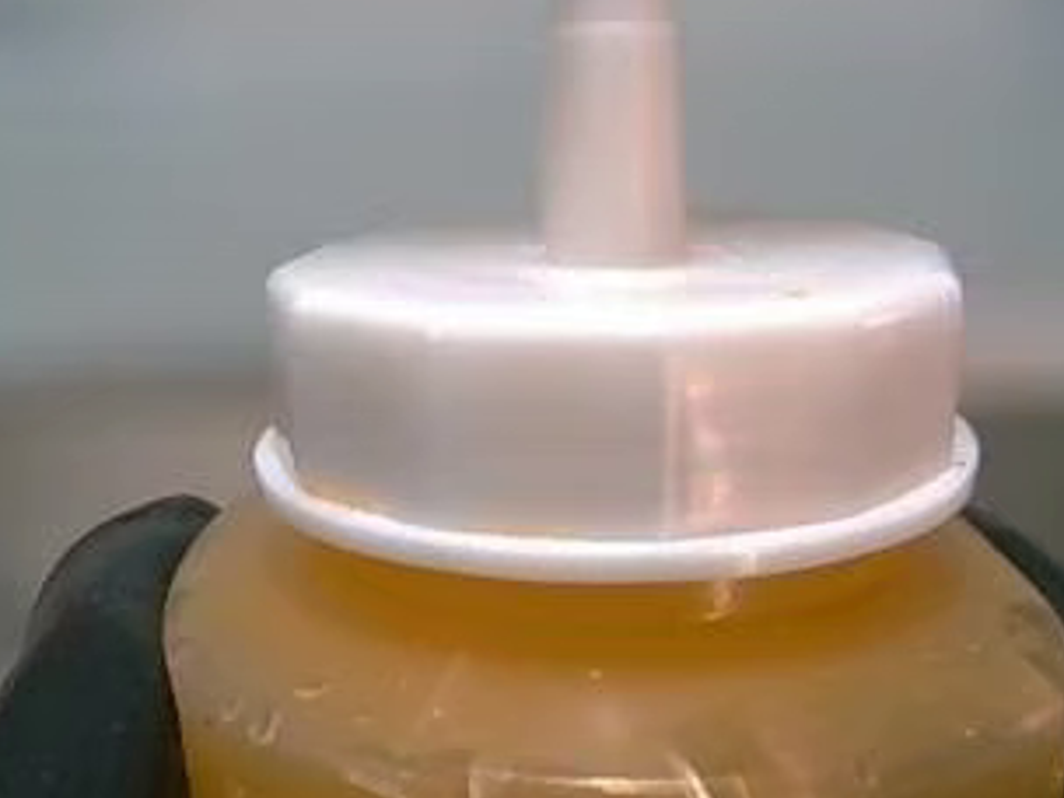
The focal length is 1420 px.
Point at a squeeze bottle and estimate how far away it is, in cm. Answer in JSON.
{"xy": [628, 715], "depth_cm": 5.8}
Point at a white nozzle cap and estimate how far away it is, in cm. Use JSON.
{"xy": [607, 400], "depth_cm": 5.8}
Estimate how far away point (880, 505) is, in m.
0.063
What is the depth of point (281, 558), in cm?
6.7
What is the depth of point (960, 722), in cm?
6.1
